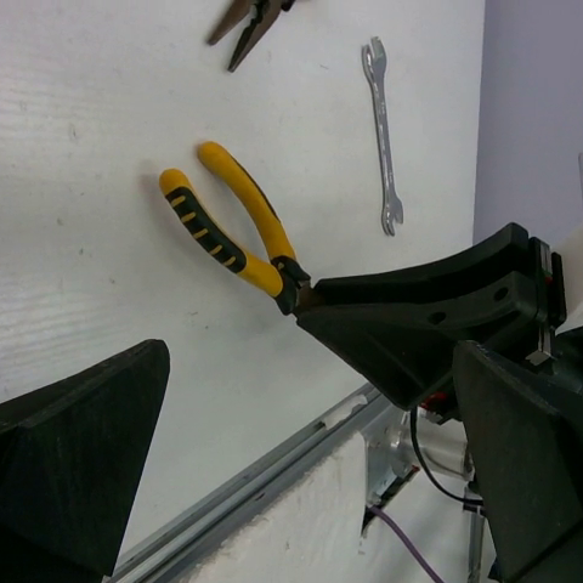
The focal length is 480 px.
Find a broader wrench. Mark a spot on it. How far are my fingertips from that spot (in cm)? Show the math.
Where the fingertips would meet: pixel (308, 350), depth ≈ 14.9 cm
Broader wrench: pixel (374, 55), depth ≈ 39.8 cm
Ahead = object depth − fingertip depth = 39.8 − 14.9 = 24.9 cm
Right of the fingertips ≈ 4.6 cm
Down from the fingertips ≈ -22.1 cm
Distance = √(ahead² + right² + down²) = √(24.9² + 4.6² + (-22.1)²) = 33.6 cm
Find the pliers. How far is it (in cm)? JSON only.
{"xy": [279, 276], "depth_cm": 26.0}
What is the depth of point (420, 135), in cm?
50.1
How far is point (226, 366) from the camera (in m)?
0.29
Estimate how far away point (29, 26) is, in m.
0.18
